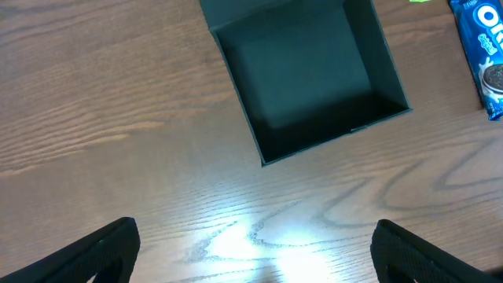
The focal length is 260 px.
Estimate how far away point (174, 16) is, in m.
0.391
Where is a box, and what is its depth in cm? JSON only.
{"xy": [304, 50], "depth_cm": 38.9}
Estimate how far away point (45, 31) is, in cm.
39.7
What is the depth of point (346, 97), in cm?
39.1
